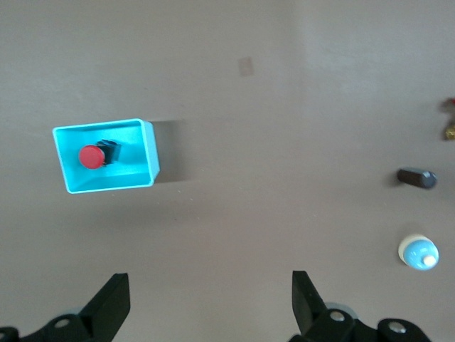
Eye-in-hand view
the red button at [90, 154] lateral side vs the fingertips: left
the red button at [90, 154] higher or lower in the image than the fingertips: higher
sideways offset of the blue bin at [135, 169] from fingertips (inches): left 6.5
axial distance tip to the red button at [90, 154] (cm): 26.7
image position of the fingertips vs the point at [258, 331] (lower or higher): higher
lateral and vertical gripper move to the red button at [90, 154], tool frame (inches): left 8.1, up 2.7
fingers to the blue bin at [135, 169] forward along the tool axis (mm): 350
